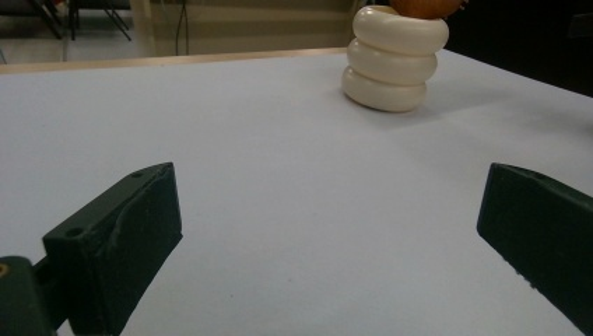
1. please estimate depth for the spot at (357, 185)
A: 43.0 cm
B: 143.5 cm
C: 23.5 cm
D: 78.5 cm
C: 23.5 cm
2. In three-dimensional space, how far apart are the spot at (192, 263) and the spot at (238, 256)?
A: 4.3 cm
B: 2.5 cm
B: 2.5 cm
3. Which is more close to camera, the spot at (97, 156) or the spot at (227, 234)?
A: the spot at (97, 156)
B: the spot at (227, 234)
B: the spot at (227, 234)
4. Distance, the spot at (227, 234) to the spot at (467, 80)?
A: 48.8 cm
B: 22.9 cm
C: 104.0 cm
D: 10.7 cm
A: 48.8 cm
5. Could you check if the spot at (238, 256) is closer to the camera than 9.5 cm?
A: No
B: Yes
A: No
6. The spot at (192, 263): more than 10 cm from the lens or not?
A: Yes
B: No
A: Yes
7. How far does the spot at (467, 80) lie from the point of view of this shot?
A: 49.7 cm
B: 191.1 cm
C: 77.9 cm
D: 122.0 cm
A: 49.7 cm
